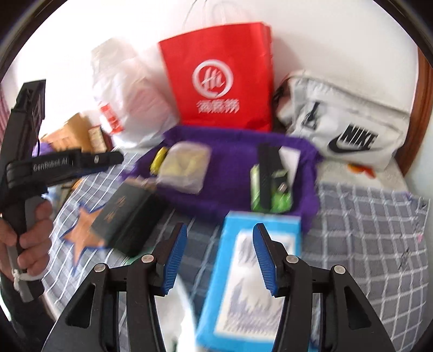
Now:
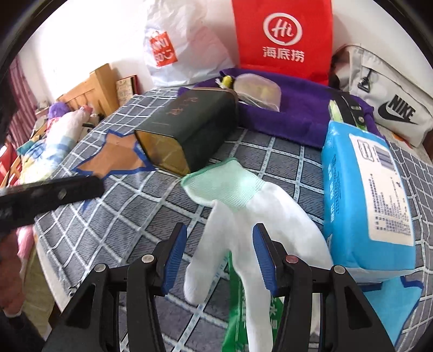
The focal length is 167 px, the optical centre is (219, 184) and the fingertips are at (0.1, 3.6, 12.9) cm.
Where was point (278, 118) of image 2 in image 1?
[191, 204]
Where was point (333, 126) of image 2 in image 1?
[226, 222]
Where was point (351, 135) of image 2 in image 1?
[239, 234]
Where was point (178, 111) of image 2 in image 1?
[112, 216]
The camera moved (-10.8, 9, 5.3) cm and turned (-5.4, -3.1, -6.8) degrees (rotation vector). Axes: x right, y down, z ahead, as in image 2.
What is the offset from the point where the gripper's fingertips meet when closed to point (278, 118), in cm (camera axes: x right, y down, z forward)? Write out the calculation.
In image 1: (191, 204)
Lens distortion: too large to triangulate
Depth ≈ 19.5 cm
Right of the camera ≈ 7.6 cm
Down from the camera ≈ -8.5 cm
Offset = (right, down, depth) - fingertips = (7.6, -8.5, 19.5) - (0.1, 3.6, 12.9) = (7.5, -12.1, 6.6) cm
Is that point where the fingertips would close? no
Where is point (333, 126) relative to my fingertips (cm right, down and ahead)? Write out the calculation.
In image 1: (226, 222)
Lens distortion: too large to triangulate
Depth ≈ 14.1 cm
Right of the camera ≈ 12.1 cm
Down from the camera ≈ -6.2 cm
Offset = (right, down, depth) - fingertips = (12.1, -6.2, 14.1) - (0.1, 3.6, 12.9) = (12.0, -9.8, 1.2) cm
Is that point where the fingertips would close? no
